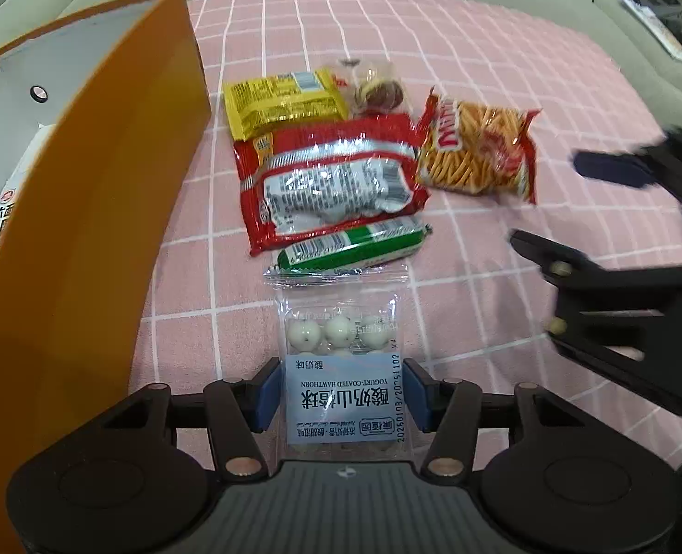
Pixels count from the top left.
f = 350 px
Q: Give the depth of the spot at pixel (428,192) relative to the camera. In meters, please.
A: The camera is 0.204 m from the spot at pixel (428,192).
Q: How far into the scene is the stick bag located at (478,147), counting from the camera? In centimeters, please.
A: Approximately 19.9 cm.
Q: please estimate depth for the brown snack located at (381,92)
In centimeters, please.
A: Roughly 21.6 cm.
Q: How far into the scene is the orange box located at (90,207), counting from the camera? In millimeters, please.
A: It's about 116 mm away.
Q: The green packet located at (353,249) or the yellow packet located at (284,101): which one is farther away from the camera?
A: The farther one is the yellow packet.
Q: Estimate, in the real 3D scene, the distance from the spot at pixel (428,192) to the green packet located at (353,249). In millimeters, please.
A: 66 mm
